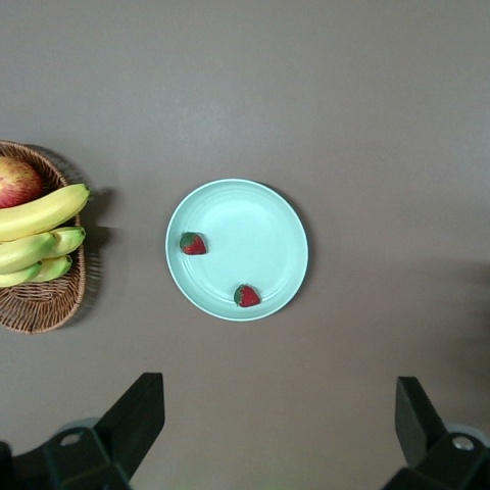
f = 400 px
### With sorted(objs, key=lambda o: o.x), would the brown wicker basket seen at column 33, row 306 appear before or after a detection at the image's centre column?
before

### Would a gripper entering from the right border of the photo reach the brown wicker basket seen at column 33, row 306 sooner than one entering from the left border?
no

